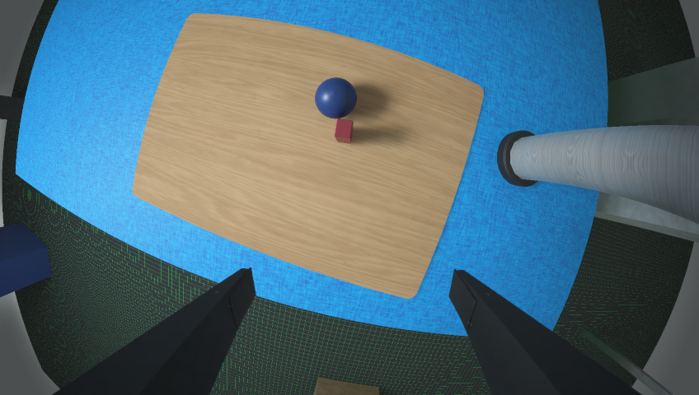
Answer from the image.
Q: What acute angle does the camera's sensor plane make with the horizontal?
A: 6°
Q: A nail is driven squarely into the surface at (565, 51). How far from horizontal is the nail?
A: 90°
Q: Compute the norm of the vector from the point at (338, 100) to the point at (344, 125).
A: 4 centimetres
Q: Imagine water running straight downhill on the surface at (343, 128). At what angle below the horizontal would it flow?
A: 0°
